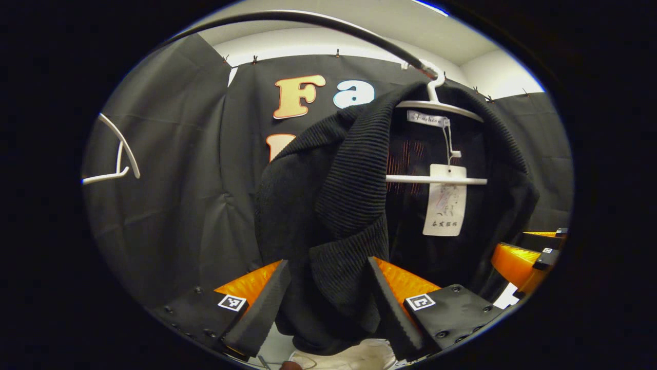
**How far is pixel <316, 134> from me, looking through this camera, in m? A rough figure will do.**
That's 0.16 m.

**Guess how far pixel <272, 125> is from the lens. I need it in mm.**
It's roughly 759 mm from the lens.

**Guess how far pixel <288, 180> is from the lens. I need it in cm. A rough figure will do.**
I'd say 16 cm.

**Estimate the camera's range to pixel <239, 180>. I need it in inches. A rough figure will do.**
It's about 30 in away.

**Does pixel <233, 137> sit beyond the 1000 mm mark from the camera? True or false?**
false

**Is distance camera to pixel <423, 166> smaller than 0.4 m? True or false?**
true

